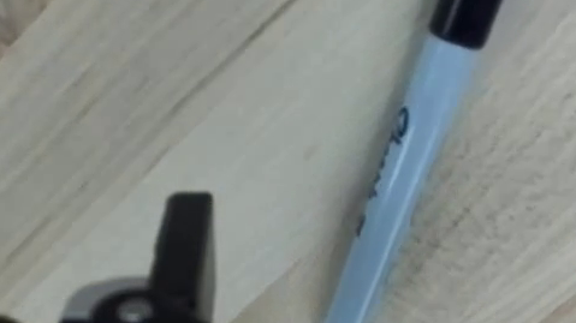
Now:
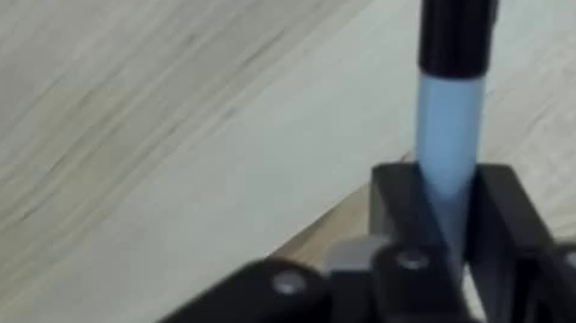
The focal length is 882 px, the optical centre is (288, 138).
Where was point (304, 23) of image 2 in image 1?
[73, 205]
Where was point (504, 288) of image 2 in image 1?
on the gripper
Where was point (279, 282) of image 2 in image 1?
on the gripper
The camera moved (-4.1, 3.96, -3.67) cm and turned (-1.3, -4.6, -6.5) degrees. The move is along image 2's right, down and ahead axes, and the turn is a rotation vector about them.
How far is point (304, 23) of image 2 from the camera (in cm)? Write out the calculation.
In image 1: (73, 205)
Lens distortion: small
Corrected for the turn = (73, 205) rotated by (1.3, 4.6, 6.5) degrees = (142, 164)
Shift in x = 142 - 304 = -162 px
Pixels from centre = 142 - 288 = -146 px
Depth = (focal length * move right - pixels from centre * move ahead) / shift = (882 * (-4.1) - (-146) * (-3.67)) / (-162) = (-3616.2 - 535.82) / (-162) = -4152.02 / (-162) = 25.6 cm
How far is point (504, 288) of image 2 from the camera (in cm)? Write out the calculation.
In image 1: it moves with the camera, so can't triangulate
Depth by eye: about 14.3 cm
